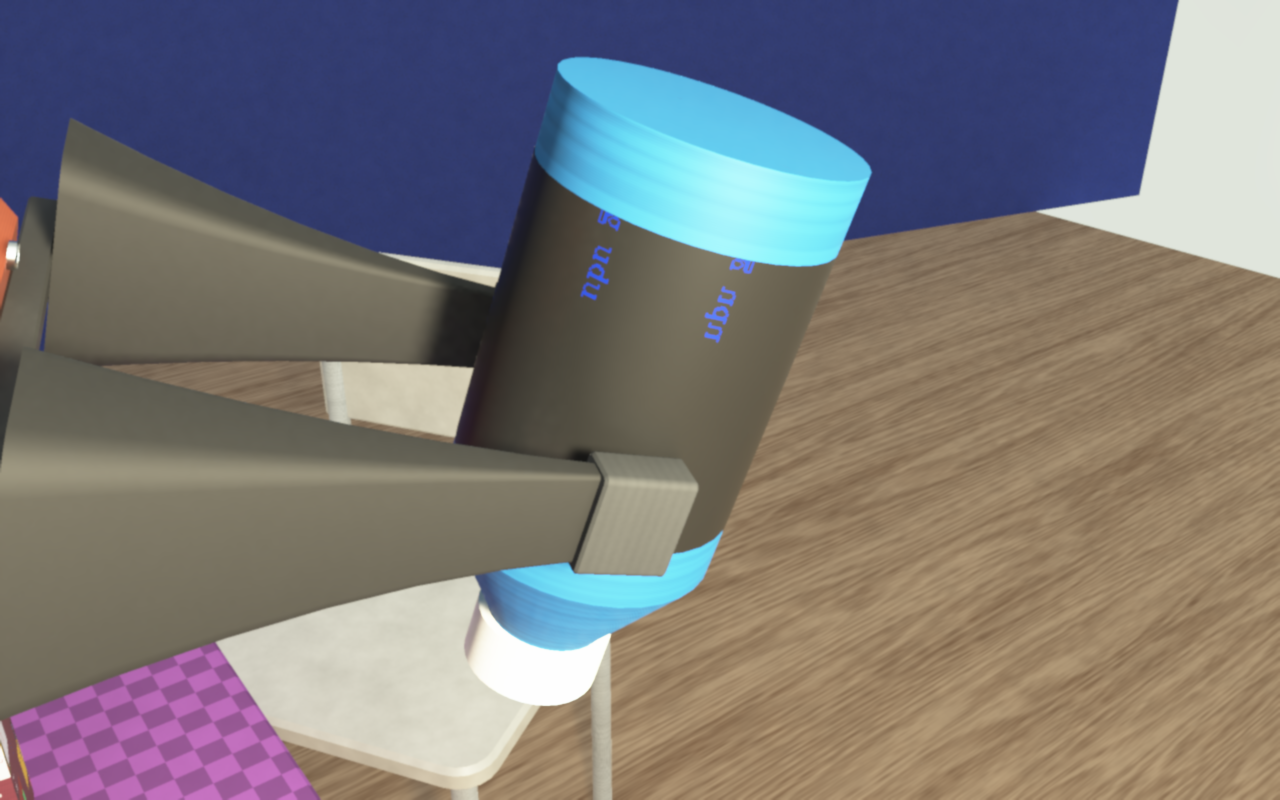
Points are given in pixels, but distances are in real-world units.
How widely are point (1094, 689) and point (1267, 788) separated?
295 millimetres

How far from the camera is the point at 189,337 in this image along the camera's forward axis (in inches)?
8.63

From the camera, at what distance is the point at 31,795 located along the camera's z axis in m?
0.521

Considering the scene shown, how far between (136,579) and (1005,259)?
4114 mm

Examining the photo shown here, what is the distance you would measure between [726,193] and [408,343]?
0.089 m

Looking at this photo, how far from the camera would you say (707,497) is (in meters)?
0.207

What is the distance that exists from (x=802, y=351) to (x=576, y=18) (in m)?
1.218

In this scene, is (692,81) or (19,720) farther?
(19,720)

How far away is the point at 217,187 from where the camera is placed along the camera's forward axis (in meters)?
3.166

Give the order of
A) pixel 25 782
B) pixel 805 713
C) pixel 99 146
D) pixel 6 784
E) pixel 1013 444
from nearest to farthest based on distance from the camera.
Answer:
pixel 99 146
pixel 6 784
pixel 25 782
pixel 805 713
pixel 1013 444

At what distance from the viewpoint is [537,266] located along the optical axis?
0.192 m

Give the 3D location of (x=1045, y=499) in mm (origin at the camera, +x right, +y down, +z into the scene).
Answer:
(909, 223, 2526)

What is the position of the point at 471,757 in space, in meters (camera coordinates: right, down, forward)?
(-0.175, 0.372, 1.174)

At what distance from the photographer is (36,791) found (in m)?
0.535

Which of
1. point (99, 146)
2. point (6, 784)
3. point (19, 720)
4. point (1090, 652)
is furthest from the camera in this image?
point (1090, 652)

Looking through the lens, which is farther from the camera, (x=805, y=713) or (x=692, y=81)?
(x=805, y=713)

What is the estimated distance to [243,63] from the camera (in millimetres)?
3065

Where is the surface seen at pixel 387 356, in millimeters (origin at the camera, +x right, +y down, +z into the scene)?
(-53, -9, 236)

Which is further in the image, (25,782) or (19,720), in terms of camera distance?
(19,720)

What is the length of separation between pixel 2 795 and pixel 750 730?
4.984 ft

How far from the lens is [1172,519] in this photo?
96.57 inches

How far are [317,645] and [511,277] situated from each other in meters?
1.234

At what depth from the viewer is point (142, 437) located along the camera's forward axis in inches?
5.45
